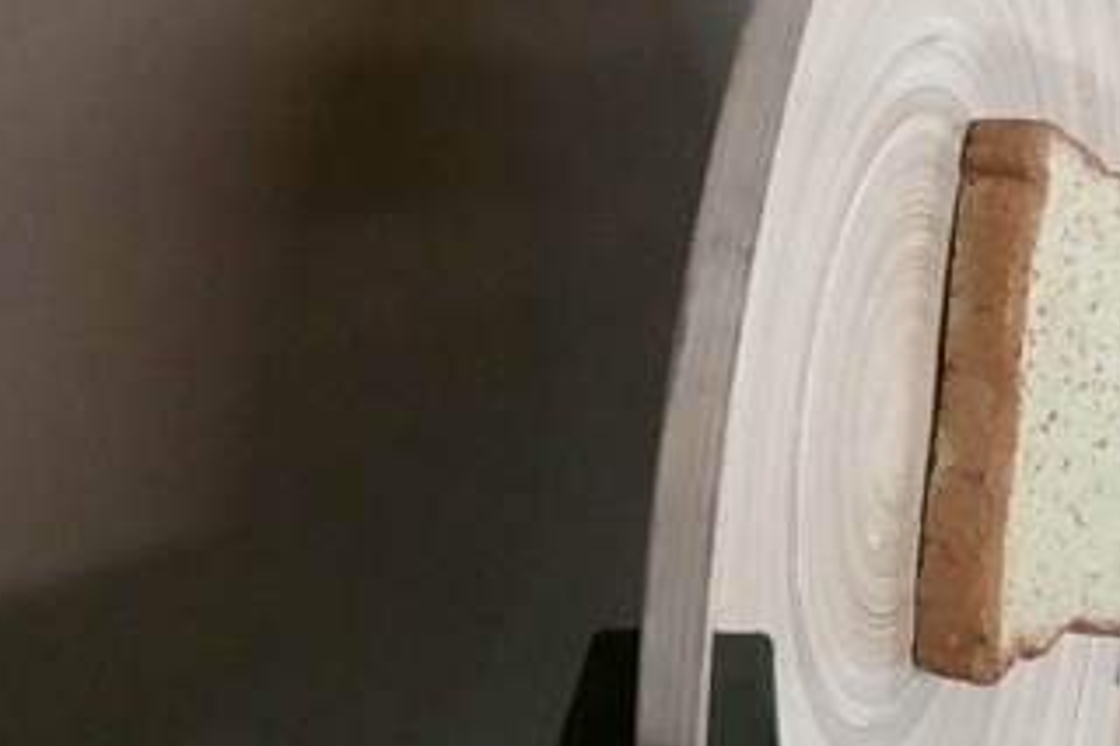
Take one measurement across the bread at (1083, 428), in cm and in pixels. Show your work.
Real size: about 10.2 cm
Edge pixels: (1061, 638), (1111, 171)
Size in the image = sqrt((1111 - 1061)^2 + (638 - 171)^2) = 470 px
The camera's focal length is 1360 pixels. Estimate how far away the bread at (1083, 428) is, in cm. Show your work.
Depth = focal length * real size / size in the image = 1360 * 10.2 / 470 = 29.5 cm
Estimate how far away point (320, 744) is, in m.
0.242
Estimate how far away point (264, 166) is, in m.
0.219
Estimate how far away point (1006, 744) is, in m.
0.304
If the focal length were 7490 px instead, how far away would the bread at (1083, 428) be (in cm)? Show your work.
Depth = focal length * real size / size in the image = 7490 * 10.2 / 470 = 162.5 cm
